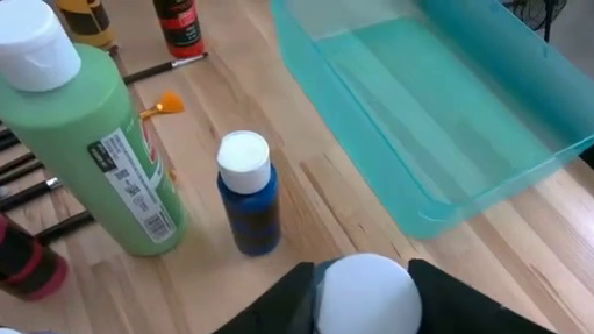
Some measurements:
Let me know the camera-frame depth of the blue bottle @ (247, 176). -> ~18.8cm.
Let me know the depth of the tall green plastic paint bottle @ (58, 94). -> ~14.5cm.
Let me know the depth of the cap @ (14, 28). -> ~12.8cm.
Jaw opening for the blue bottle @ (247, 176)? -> ~3.0cm.
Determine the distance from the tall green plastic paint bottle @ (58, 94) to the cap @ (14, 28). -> ~2.5cm.
